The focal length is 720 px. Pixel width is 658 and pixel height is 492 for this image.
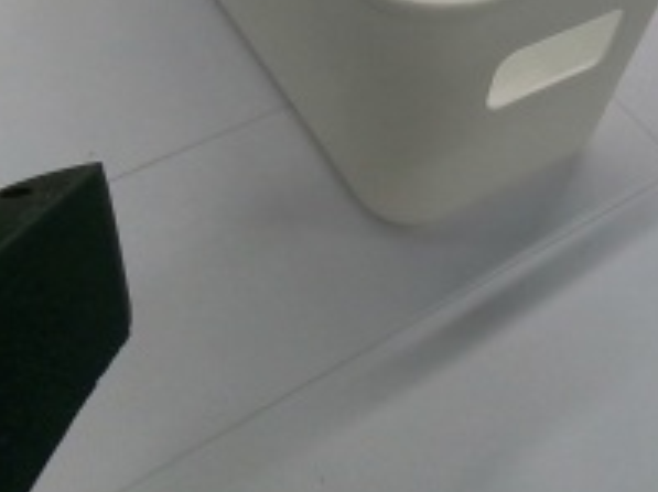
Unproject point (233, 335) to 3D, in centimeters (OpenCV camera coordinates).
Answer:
(-2.6, 2.5, 20.8)

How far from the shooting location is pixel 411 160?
0.621ft

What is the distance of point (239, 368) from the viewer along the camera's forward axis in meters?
0.203

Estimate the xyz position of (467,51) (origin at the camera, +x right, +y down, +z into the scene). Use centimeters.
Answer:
(3.0, -4.2, 15.4)

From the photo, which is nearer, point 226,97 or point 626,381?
point 626,381

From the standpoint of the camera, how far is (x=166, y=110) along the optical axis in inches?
10.01

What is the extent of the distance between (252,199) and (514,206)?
84mm

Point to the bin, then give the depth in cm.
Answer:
(471, 104), 17.2 cm

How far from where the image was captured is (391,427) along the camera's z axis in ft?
0.628

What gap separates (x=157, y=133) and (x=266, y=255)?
0.202ft

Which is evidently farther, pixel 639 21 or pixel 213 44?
pixel 213 44

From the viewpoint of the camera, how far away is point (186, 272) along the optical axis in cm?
22.0

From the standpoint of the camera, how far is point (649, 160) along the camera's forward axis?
0.773 feet

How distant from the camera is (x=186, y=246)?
225 mm

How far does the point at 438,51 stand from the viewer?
6.01 inches

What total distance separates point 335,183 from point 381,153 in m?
0.043

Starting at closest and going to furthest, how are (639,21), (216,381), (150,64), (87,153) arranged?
1. (639,21)
2. (216,381)
3. (87,153)
4. (150,64)

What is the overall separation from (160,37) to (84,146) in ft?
0.178
